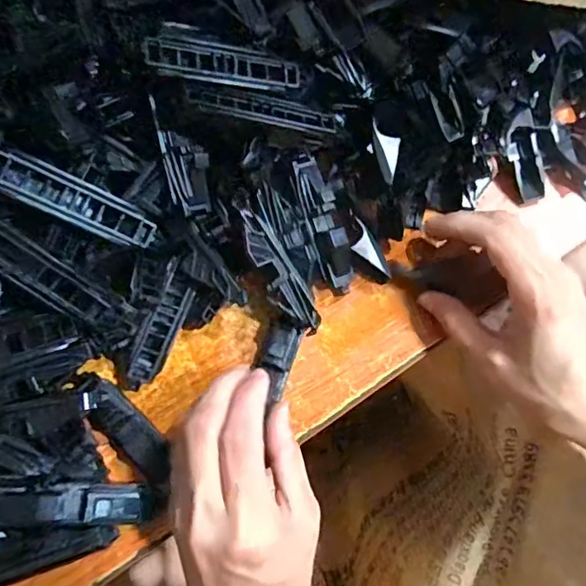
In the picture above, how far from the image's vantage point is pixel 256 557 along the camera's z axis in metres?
0.226

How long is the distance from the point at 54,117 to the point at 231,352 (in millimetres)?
151

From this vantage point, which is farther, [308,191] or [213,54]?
[308,191]

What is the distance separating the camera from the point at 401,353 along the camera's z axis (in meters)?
0.303

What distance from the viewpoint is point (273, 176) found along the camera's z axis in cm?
30.0

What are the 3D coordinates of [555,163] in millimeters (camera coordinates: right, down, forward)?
(170, -84, 327)

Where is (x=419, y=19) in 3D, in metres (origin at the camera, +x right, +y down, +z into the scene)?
(0.069, -0.149, 0.276)

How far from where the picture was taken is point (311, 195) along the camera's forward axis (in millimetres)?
295

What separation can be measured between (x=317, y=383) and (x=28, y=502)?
0.151m

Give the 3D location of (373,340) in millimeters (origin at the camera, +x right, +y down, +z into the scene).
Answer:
(47, 28, 306)

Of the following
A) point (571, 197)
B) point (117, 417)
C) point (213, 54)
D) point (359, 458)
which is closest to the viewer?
point (213, 54)

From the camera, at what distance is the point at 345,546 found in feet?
1.896

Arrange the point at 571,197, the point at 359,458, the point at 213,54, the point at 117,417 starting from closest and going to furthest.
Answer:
the point at 213,54 → the point at 117,417 → the point at 571,197 → the point at 359,458

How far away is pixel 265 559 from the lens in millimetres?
230

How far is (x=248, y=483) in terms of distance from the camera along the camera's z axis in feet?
0.756

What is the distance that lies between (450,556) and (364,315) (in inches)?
8.72

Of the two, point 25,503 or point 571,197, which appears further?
point 571,197

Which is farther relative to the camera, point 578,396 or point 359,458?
point 359,458

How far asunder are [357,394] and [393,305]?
0.056m

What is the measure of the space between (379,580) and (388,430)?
22.4 cm

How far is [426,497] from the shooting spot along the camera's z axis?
0.475 meters

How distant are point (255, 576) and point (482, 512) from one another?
0.733ft

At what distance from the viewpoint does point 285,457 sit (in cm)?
26.8
